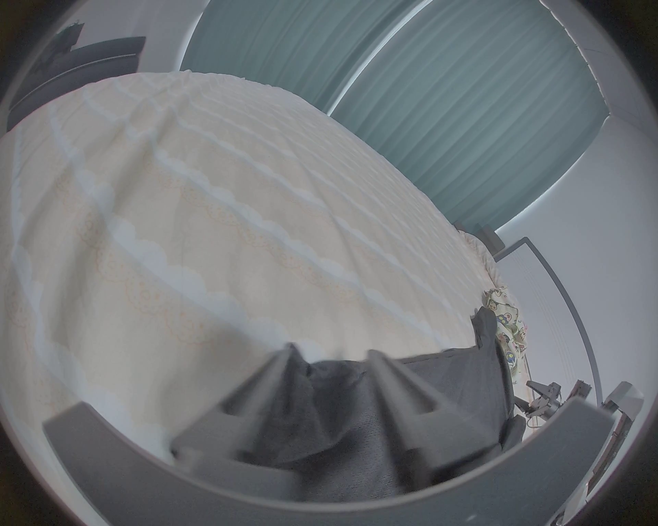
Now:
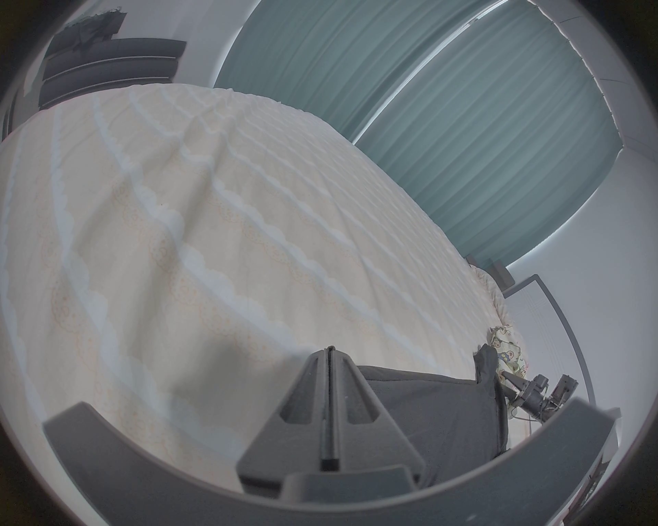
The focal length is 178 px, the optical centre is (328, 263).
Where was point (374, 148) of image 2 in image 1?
[350, 119]
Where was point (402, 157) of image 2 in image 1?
[380, 125]
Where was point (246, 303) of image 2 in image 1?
[180, 273]
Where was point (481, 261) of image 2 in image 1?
[469, 226]
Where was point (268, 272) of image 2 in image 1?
[210, 236]
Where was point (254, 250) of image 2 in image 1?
[194, 214]
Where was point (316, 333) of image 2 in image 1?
[273, 303]
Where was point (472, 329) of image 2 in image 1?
[467, 292]
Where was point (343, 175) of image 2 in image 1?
[313, 140]
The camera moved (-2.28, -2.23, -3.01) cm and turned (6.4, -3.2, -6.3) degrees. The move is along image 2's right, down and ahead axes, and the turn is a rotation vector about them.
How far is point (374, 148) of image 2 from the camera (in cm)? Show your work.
In image 1: (350, 119)
Lens distortion: too large to triangulate
Depth ≈ 124.6 cm
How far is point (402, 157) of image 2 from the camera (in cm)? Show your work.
In image 1: (380, 125)
Lens distortion: too large to triangulate
Depth ≈ 121.6 cm
